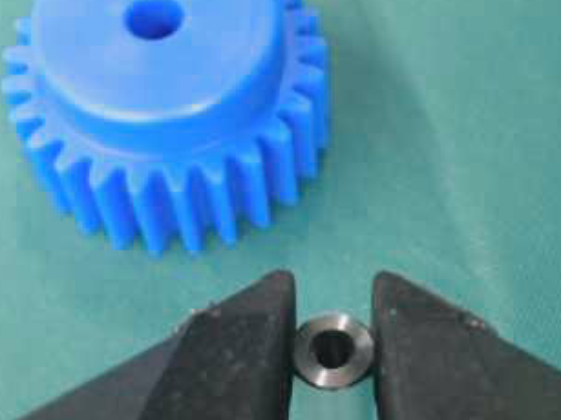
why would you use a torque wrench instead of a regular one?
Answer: It lets you tighten a fastener to a set torque so you don't over- or under-tighten it.
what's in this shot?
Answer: A blue toothed gear sits on a green surface while two dark gripper fingers hold a round metal part with a hole in its end.
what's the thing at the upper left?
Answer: a blue gear
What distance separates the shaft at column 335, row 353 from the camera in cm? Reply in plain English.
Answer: 15.9 centimeters from the camera.
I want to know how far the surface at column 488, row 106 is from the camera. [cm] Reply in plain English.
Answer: The surface at column 488, row 106 sits about 31.7 centimeters away.
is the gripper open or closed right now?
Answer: It's closed on a round metal part.
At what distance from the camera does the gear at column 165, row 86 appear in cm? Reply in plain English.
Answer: It's about 27.0 centimeters away.
